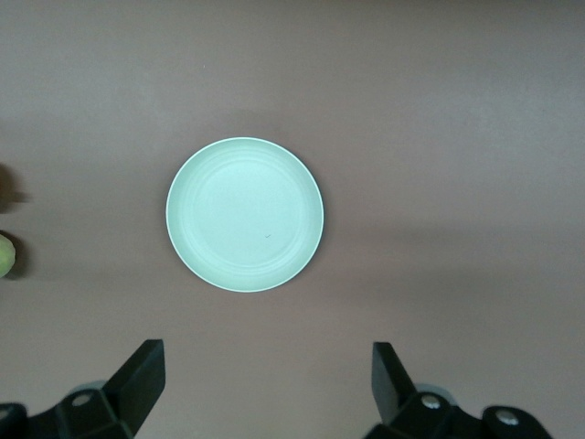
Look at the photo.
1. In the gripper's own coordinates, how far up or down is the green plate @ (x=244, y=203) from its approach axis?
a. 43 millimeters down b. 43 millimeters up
b. 43 millimeters up
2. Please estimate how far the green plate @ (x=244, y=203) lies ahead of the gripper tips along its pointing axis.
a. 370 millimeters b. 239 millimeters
a. 370 millimeters
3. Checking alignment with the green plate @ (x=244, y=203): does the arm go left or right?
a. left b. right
a. left
